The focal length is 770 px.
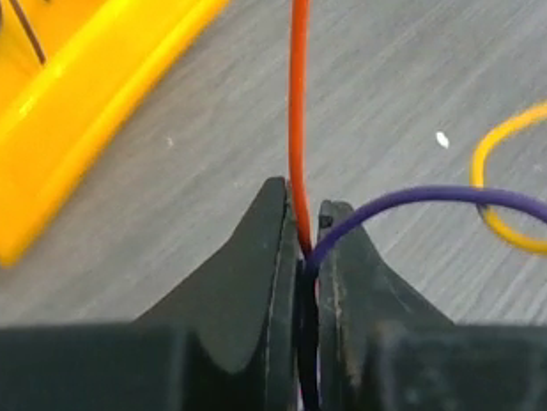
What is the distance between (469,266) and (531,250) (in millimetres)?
21

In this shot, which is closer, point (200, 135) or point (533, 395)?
point (533, 395)

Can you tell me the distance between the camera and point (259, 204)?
0.448ft

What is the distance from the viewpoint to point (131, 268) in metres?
0.233

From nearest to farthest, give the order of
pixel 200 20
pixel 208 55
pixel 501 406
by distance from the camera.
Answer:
pixel 501 406
pixel 200 20
pixel 208 55

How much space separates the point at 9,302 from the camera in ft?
0.731

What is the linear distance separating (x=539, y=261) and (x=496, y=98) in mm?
65

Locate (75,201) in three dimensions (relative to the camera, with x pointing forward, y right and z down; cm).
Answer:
(23.8, -6.0, -0.2)

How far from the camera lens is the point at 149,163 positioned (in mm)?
247

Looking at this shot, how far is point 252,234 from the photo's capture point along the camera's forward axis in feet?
0.388

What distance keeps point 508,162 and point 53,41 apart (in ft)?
0.541

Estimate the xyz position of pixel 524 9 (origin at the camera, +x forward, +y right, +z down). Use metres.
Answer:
(0.307, 0.106, -0.082)

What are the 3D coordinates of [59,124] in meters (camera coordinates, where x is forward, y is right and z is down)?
(0.205, -0.056, -0.022)

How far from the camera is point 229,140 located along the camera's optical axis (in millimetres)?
256

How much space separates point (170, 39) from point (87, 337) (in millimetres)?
203

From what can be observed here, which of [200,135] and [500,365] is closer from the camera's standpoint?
[500,365]

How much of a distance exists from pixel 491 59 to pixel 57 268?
0.583 feet

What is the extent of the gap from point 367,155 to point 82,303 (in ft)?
0.344

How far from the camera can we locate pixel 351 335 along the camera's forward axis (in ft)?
0.268

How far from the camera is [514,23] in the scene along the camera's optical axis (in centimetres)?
30.3

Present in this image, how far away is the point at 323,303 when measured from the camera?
10.1 cm

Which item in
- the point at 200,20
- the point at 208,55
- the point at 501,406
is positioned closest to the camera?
the point at 501,406
